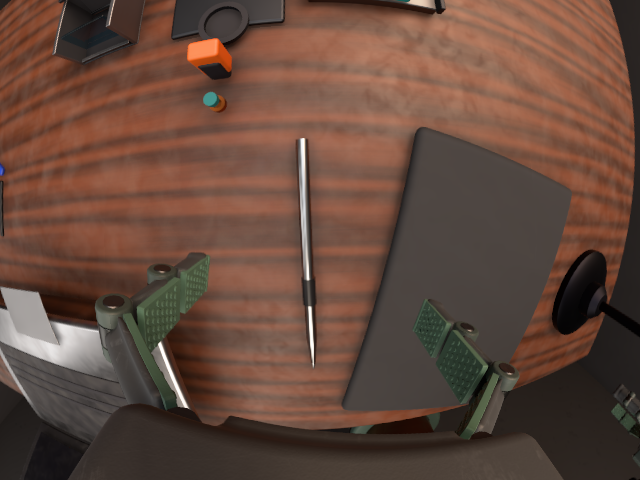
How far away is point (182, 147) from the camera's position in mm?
317

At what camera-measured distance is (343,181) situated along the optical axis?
1.122 feet

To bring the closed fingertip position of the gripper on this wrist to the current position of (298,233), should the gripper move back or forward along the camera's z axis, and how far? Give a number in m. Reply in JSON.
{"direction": "forward", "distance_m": 0.191}

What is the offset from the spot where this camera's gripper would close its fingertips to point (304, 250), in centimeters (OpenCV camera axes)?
(-1.8, -2.2, 18.2)

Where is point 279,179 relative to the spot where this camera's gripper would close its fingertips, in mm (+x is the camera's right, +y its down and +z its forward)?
(-49, -111, 170)

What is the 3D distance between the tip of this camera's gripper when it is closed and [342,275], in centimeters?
21.3

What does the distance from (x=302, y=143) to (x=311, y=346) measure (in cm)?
28.6

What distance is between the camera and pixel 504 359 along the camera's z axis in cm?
42.3

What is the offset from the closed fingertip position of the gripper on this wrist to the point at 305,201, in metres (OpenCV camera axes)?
(-0.016, -0.082, 0.164)

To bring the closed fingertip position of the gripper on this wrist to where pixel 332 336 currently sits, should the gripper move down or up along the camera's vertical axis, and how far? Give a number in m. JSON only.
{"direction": "down", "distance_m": 0.113}

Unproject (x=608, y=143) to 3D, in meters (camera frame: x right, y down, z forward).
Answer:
(0.637, -0.213, 0.335)

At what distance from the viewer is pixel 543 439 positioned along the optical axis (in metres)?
0.842

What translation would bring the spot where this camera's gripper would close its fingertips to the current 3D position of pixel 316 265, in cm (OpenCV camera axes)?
(-0.3, -0.1, 20.4)

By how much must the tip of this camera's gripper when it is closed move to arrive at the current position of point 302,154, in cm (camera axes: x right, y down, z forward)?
(-1.9, -13.7, 14.8)

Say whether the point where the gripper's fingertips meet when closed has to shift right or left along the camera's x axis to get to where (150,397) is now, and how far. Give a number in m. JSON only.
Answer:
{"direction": "left", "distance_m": 0.043}

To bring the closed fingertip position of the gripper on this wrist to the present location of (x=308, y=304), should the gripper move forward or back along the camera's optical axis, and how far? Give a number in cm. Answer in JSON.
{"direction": "forward", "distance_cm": 20.2}

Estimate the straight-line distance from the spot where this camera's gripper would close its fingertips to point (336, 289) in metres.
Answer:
0.220

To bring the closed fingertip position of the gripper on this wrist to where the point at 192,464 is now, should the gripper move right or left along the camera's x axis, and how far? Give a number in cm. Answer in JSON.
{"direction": "left", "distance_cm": 1.7}
